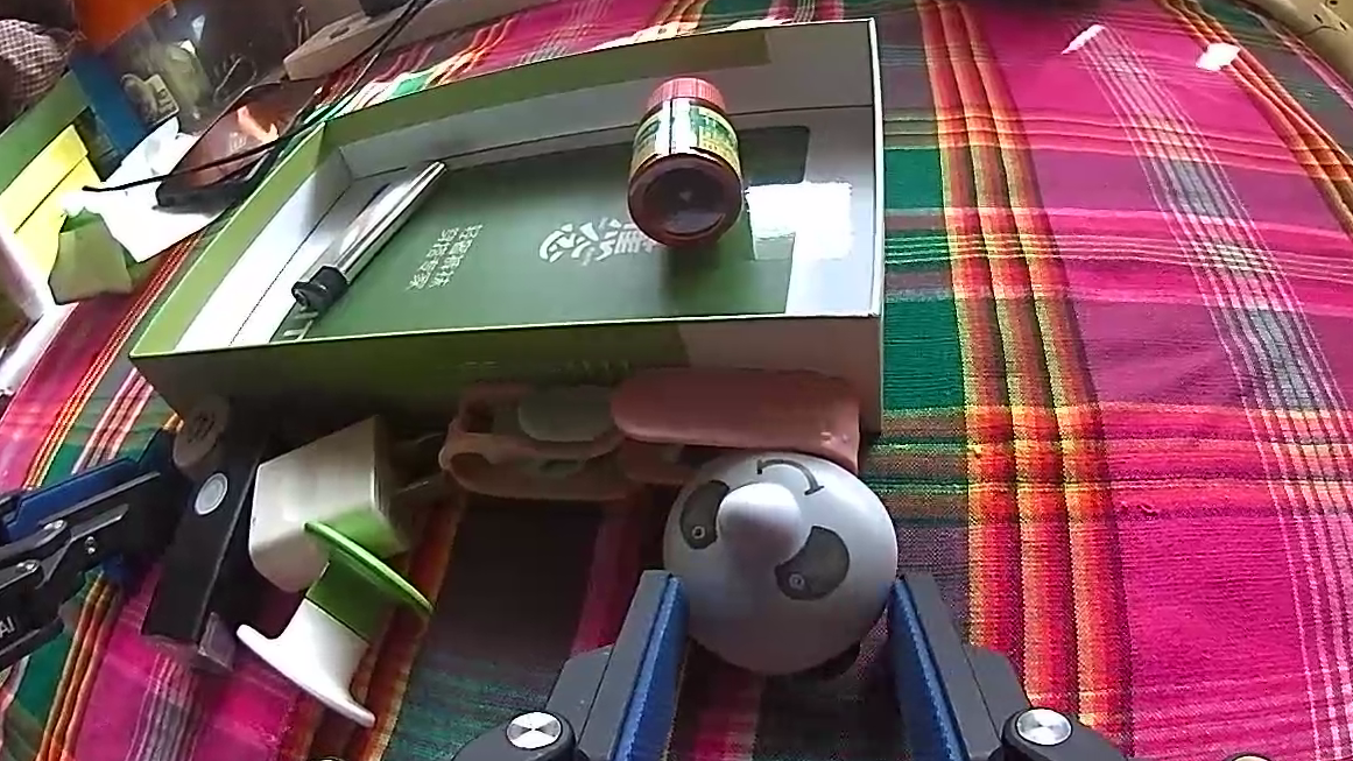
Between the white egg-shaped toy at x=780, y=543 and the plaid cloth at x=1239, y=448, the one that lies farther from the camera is the plaid cloth.
